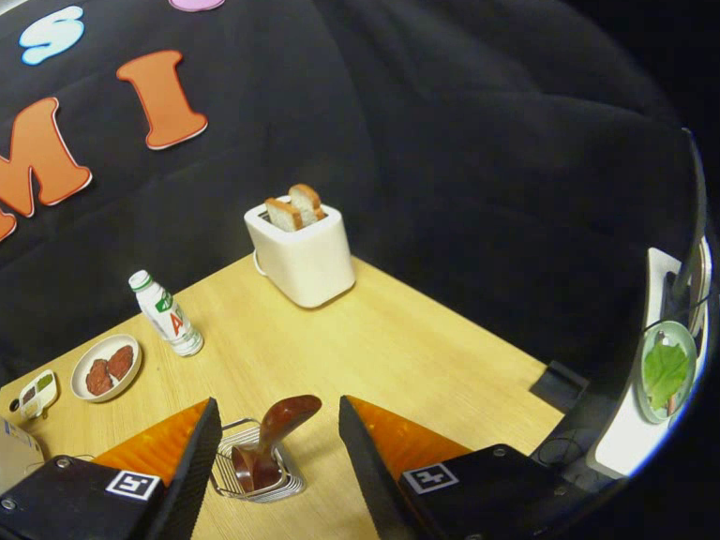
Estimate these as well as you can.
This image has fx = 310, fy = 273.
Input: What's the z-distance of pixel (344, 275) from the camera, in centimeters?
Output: roughly 50.2 centimeters
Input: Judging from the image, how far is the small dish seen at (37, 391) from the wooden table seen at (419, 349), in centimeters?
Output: roughly 84.6 centimeters
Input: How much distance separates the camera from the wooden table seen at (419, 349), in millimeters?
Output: roughly 406 millimeters
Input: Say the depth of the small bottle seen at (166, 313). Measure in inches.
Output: roughly 15.7 inches
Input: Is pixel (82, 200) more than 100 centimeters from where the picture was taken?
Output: no
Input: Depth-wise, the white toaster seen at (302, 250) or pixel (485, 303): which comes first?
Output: the white toaster seen at (302, 250)
